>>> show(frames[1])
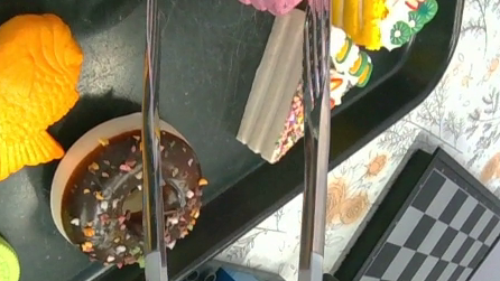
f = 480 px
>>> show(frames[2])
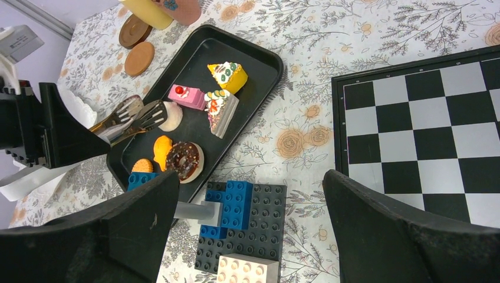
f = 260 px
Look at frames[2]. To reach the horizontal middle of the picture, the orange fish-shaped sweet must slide right.
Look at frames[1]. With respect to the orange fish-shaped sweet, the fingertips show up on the right side of the frame.
